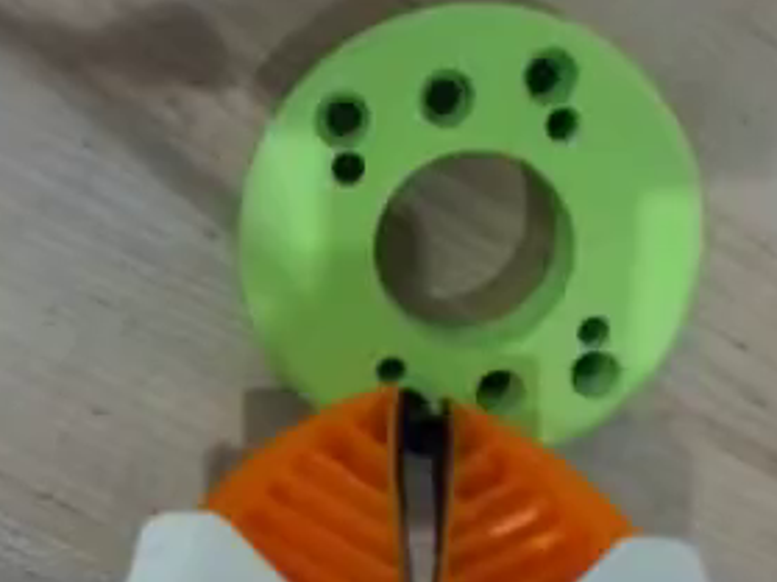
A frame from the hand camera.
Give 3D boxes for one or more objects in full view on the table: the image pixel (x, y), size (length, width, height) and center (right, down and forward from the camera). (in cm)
1. green plastic ring: [541, 90]; [8.6, 7.1, 4.9]; [1.9, -1.4, 19.0] cm

